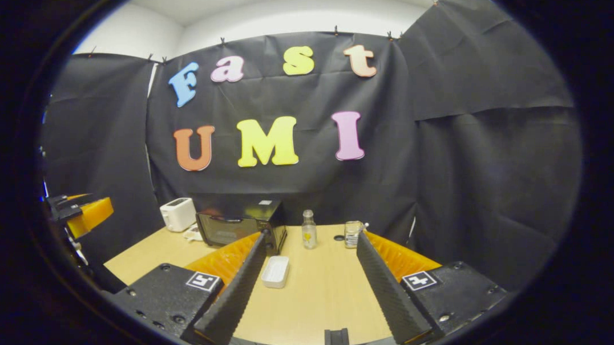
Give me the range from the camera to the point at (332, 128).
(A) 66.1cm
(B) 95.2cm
B
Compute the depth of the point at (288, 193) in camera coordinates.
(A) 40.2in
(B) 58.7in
A
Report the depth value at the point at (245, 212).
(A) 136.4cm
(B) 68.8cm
B
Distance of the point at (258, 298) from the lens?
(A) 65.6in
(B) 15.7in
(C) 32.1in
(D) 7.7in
B
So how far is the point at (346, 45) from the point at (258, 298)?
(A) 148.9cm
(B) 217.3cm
A
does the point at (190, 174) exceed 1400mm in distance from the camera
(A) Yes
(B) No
B
